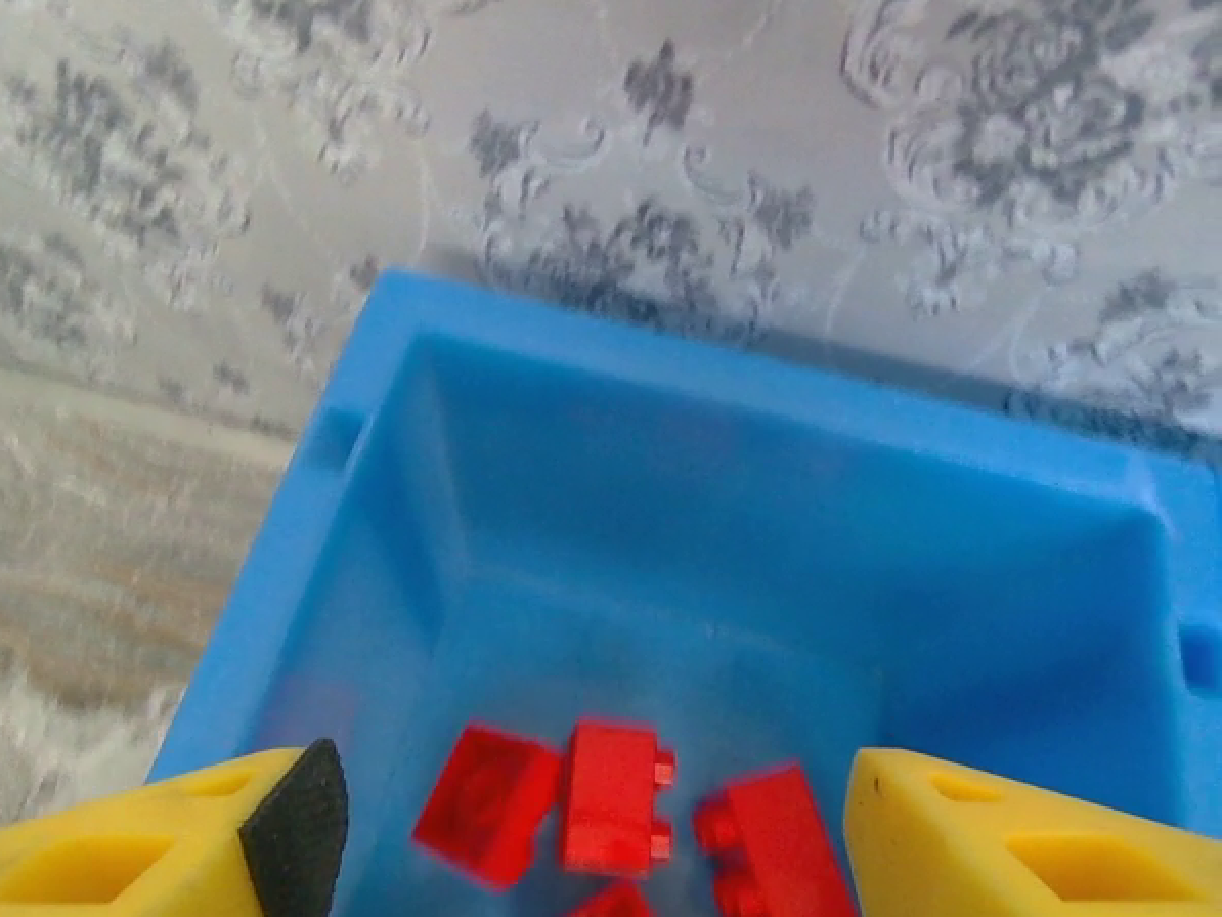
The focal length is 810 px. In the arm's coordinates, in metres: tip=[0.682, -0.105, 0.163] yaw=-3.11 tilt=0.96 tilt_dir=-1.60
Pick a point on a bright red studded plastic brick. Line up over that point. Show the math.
Bright red studded plastic brick: pixel (619, 766)
Where the gripper would land: (543, 875)
Error right in the picture ≈ 0.017 m
Error up in the picture ≈ 0.021 m
Picture right, in the arm's axes = (cos(yaw), sin(yaw)) = (cos(-3.11), sin(-3.11)) = (-1.000, -0.032)
Picture up, in the arm's axes = (-sin(yaw), cos(yaw)) = (0.032, -1.000)
Move = error right × picture right + error up × picture up = 0.017 × (-1.000, -0.032) + 0.021 × (0.032, -1.000) = (-0.016, -0.022) m
Goal = tip + move = (0.682, -0.105) + (-0.016, -0.022) = (0.666, -0.127) m
Length of the move = √((-0.016)² + (-0.022)²) = 0.027 m
Lined up already (within 0.02 m)? 0.027 ≥ 0.02, so no
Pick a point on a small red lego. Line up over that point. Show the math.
Small red lego: pixel (496, 789)
Where the gripper would land: (543, 875)
Error right in the picture ≈ -0.012 m
Error up in the picture ≈ 0.017 m
Picture right, in the arm's axes = (cos(yaw), sin(yaw)) = (cos(-3.11), sin(-3.11)) = (-1.000, -0.032)
Picture up, in the arm's axes = (-sin(yaw), cos(yaw)) = (0.032, -1.000)
Move = error right × picture right + error up × picture up = -0.012 × (-1.000, -0.032) + 0.017 × (0.032, -1.000) = (0.013, -0.017) m
Goal = tip + move = (0.682, -0.105) + (0.013, -0.017) = (0.695, -0.122) m
Length of the move = √(0.013² + (-0.017)²) = 0.021 m
Lined up already (within 0.02 m)? 0.021 ≥ 0.02, so no
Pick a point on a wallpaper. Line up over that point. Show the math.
Wallpaper: pixel (946, 195)
Where the gripper would land: (543, 875)
Error right in the picture ≈ 0.058 m
Error up in the picture ≈ 0.091 m
Picture right, in the arm's axes = (cos(yaw), sin(yaw)) = (cos(-3.11), sin(-3.11)) = (-1.000, -0.032)
Picture up, in the arm's axes = (-sin(yaw), cos(yaw)) = (0.032, -1.000)
Move = error right × picture right + error up × picture up = 0.058 × (-1.000, -0.032) + 0.091 × (0.032, -1.000) = (-0.055, -0.093) m
Goal = tip + move = (0.682, -0.105) + (-0.055, -0.093) = (0.627, -0.198) m
Length of the move = √((-0.055)² + (-0.093)²) = 0.108 m
Lined up already (within 0.02 m)? 0.108 ≥ 0.02, so no
